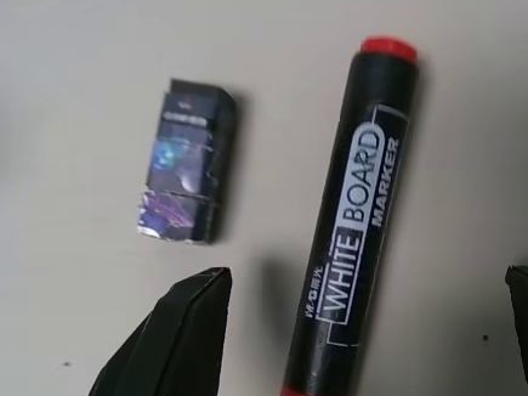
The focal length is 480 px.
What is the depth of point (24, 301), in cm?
14.1
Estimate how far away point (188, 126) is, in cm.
12.5
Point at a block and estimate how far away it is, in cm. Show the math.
Location: (188, 162)
Edges: (174, 239), (208, 85)
Apparent size = √((208 − 174)² + (239 − 85)²) = 158 px
Physical size ≈ 4.2 cm
Distance = focal length × physical size ÷ apparent size = 480 × 4.2 ÷ 158 = 12.8 cm
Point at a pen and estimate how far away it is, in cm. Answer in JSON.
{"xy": [352, 226], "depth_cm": 12.0}
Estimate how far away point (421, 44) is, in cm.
13.3
